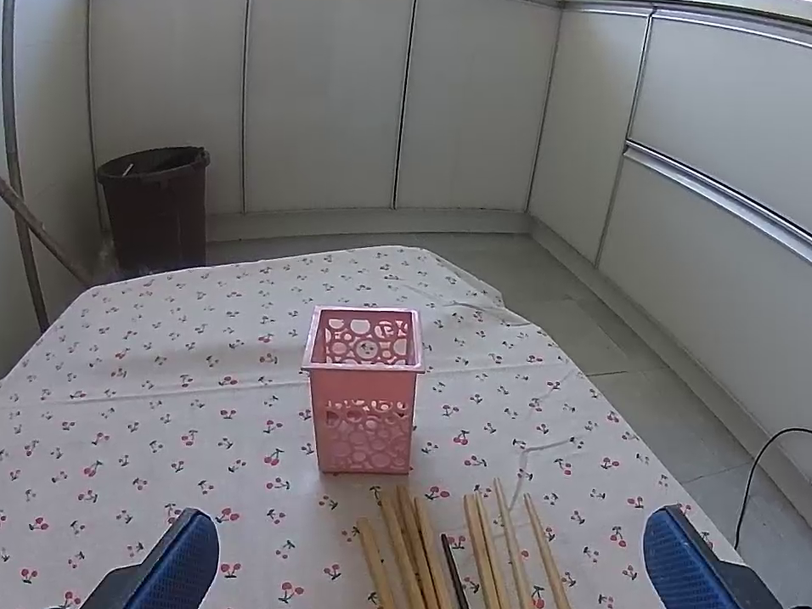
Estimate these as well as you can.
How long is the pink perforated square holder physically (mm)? 121
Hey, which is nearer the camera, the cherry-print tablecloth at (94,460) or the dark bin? cherry-print tablecloth
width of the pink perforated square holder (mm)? 67
